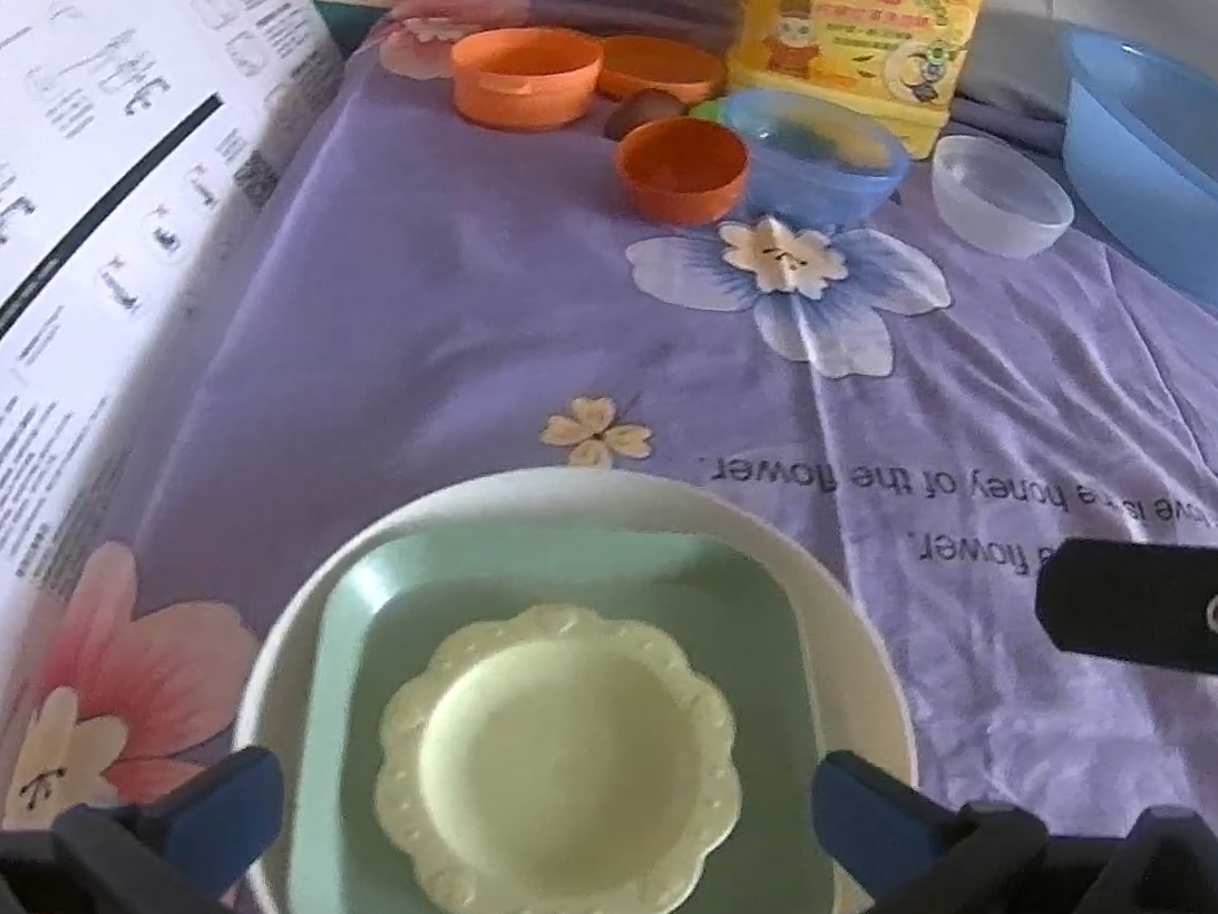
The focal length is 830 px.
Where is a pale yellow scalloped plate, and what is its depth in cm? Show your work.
Pixel: (557, 787)
Edges: (385, 833), (731, 714)
Size in the image = √((731 − 385)² + (833 − 714)²) = 366 px
True size ≈ 10.1 cm
Distance from the camera = focal length × true size / size in the image = 830 × 10.1 / 366 = 22.9 cm
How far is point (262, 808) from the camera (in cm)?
12.4
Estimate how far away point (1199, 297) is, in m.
0.415
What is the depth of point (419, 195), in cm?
39.9
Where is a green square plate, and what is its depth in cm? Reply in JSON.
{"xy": [359, 913], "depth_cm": 20.1}
